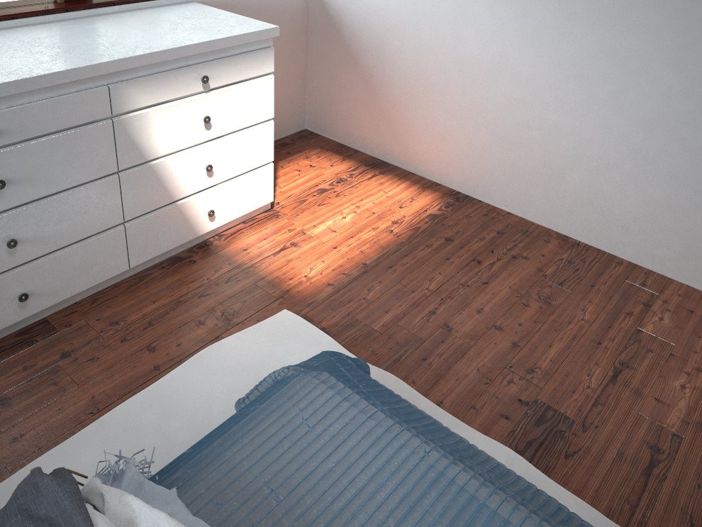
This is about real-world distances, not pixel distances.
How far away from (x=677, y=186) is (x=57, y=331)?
7.86 feet

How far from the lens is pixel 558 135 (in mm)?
2699

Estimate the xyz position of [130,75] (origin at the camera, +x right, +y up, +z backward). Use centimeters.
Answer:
(-76, 64, -205)

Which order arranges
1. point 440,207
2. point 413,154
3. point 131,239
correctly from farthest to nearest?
point 413,154 → point 440,207 → point 131,239

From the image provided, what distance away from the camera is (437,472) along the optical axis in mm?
1481

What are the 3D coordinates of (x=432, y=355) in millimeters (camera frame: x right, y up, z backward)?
(281, -308, -2215)

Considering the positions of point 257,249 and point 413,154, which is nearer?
point 257,249

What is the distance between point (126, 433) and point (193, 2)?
6.15 feet

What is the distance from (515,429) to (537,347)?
40 centimetres

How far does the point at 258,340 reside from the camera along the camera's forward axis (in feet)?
7.25

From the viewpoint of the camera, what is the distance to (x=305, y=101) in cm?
364

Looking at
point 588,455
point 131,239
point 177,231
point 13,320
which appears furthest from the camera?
point 177,231

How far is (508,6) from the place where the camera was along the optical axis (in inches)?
101

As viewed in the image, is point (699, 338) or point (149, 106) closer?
point (149, 106)

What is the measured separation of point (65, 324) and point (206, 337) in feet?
1.64

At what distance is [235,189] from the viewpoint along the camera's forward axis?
8.73ft

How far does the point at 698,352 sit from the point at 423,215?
124 centimetres

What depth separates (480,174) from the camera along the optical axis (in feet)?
10.0

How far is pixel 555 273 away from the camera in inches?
104

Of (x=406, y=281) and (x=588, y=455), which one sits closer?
(x=588, y=455)

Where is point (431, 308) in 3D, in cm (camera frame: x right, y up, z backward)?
(31, -16, -242)

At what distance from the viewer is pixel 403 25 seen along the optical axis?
9.72ft

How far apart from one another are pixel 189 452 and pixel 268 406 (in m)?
0.21
